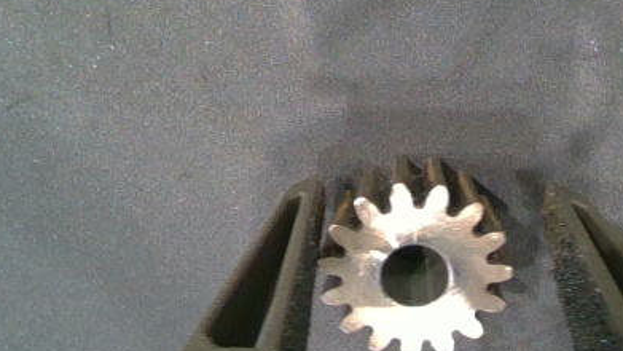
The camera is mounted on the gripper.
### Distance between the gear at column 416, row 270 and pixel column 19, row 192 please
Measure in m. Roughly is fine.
approx 0.10 meters

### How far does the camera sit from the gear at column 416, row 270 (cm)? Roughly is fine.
I'd say 11 centimeters.

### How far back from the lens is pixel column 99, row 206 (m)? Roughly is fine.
Depth: 0.14 meters.

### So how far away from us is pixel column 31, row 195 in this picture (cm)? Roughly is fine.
I'd estimate 14 centimeters.

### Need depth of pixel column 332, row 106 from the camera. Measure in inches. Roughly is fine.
About 5 inches.

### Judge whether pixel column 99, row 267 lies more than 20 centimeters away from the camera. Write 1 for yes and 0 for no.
0

